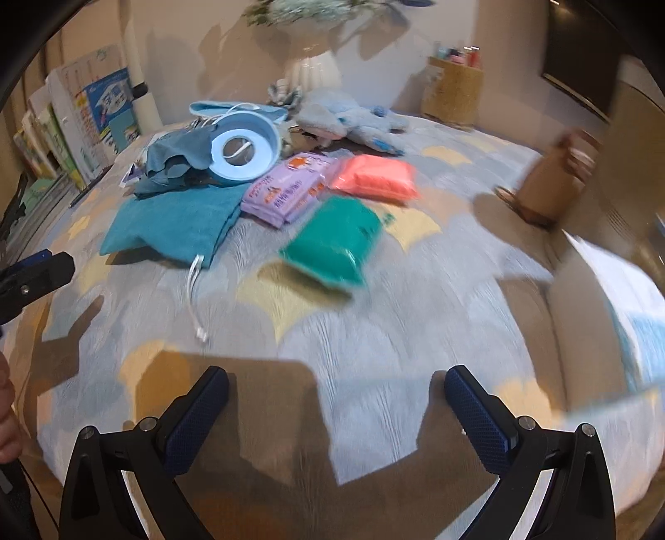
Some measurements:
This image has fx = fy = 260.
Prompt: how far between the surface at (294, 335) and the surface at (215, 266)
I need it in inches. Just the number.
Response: 2.9

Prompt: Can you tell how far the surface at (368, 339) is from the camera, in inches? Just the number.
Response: 4.8

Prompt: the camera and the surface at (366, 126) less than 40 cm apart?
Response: Yes

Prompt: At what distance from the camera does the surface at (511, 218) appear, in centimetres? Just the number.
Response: 17.6

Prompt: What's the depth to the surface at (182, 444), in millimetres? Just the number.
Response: 62

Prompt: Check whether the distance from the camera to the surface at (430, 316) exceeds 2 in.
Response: Yes

